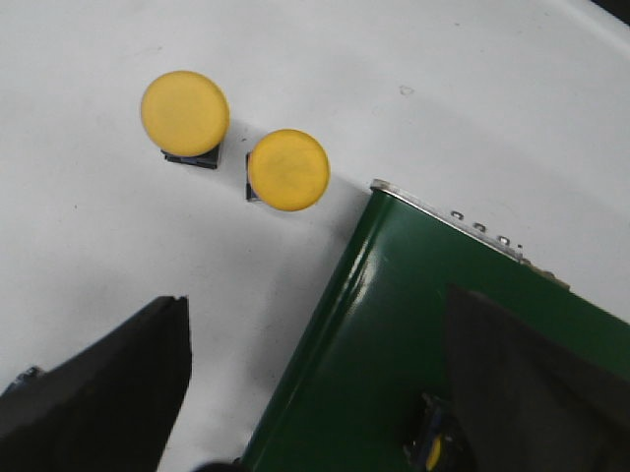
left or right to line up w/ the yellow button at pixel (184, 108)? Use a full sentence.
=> To reach the yellow button at pixel (184, 108), the hand has to go left.
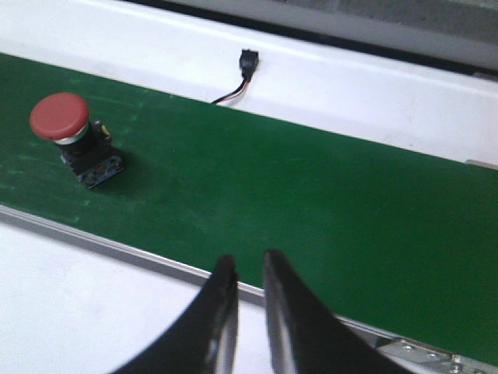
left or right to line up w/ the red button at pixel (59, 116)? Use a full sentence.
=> To reach the red button at pixel (59, 116), the hand has to go left.
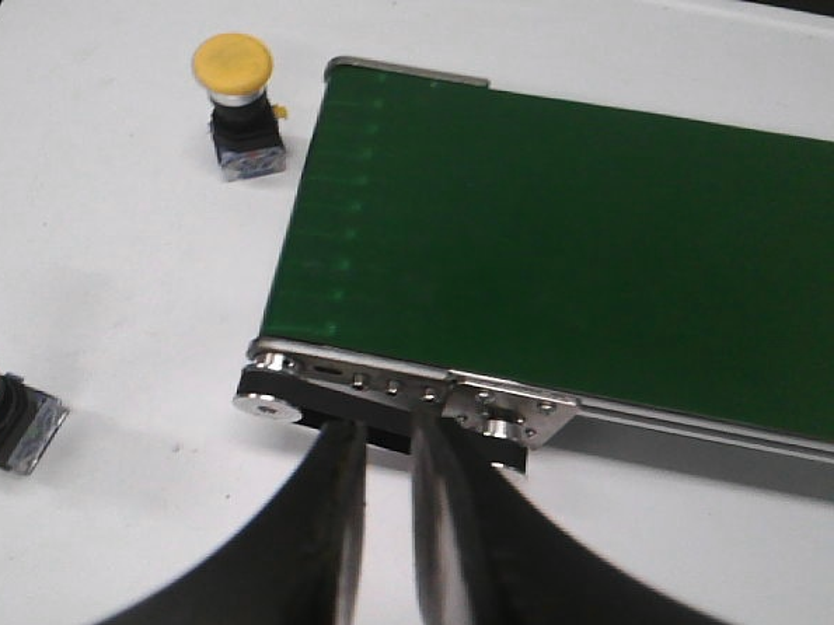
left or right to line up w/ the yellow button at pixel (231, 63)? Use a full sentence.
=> To reach the yellow button at pixel (231, 63), the hand has to go left.
